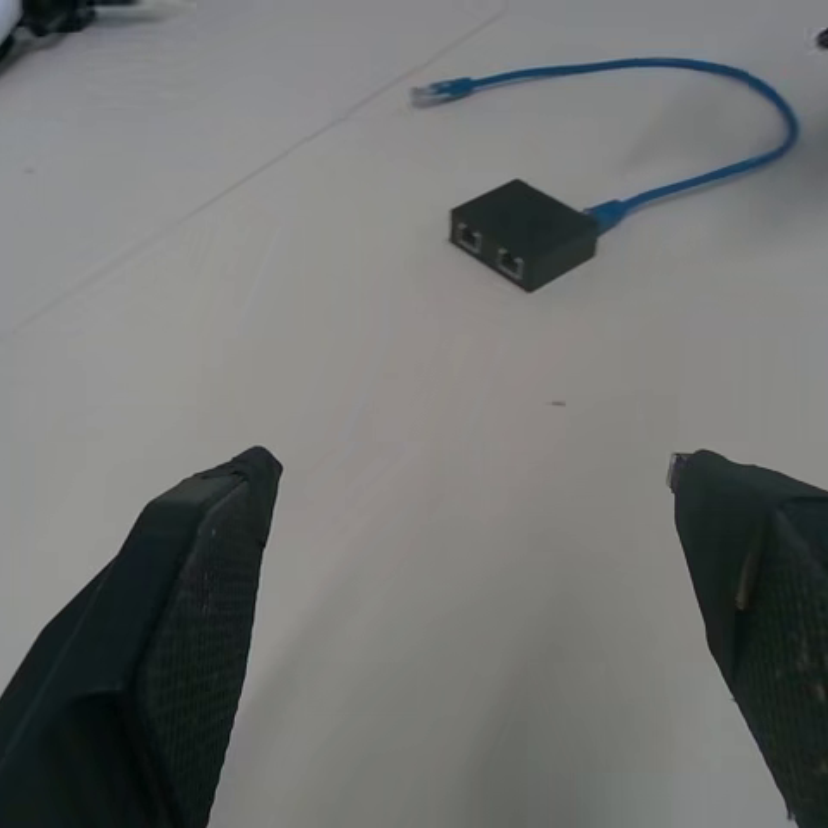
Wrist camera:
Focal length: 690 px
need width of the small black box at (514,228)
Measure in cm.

The real-world width of the small black box at (514,228) is close to 6.0 centimetres.

